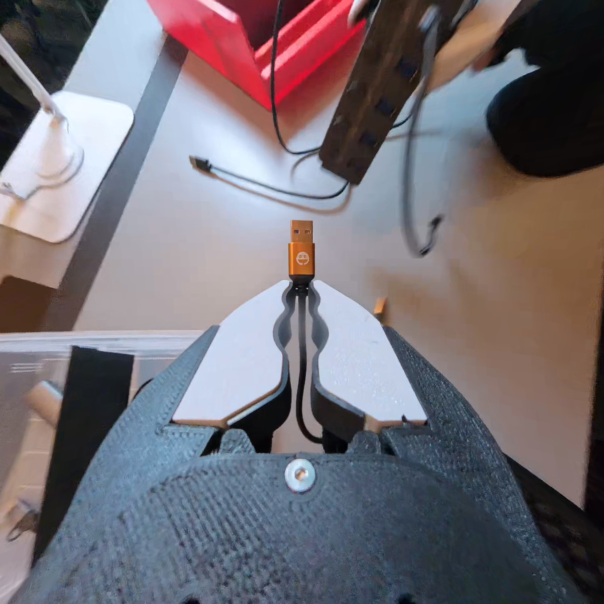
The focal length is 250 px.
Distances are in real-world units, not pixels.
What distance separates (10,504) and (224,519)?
0.427 meters

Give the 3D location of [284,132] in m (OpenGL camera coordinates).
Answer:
(-0.023, 0.226, -0.337)

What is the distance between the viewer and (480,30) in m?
0.161

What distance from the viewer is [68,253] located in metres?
0.340

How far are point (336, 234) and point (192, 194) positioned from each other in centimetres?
20.0

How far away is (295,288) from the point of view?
144 millimetres

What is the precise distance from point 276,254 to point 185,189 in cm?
16.0

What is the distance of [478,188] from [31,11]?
2.602 m

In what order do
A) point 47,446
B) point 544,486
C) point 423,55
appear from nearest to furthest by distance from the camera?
point 423,55, point 544,486, point 47,446

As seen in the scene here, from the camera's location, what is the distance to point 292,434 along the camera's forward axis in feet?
0.862

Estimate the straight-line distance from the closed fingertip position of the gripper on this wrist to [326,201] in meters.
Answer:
0.204

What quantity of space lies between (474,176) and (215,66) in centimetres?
37.9

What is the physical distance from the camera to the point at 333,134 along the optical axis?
0.678 feet

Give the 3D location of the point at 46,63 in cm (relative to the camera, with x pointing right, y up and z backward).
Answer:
(-147.6, 137.7, -146.3)

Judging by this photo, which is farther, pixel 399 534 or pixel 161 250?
pixel 161 250

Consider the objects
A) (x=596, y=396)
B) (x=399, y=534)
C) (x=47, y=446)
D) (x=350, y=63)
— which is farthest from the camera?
(x=350, y=63)

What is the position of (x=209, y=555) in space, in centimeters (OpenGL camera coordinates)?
(-1.5, -4.0, -4.0)

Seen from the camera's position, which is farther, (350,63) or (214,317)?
(350,63)

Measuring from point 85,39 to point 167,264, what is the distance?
2.149 m

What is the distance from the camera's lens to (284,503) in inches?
1.81

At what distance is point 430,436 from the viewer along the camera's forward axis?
61 mm

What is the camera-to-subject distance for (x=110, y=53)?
0.407 metres

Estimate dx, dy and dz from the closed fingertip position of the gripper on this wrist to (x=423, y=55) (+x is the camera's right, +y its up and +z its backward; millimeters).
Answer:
(80, 153, -23)

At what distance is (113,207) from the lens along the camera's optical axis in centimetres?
34.7

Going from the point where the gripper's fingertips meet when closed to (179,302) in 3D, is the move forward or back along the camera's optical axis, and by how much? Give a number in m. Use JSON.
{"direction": "forward", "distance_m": 0.163}

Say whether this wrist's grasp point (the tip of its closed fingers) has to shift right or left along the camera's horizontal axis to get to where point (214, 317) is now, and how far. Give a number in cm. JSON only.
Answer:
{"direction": "left", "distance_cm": 10.3}
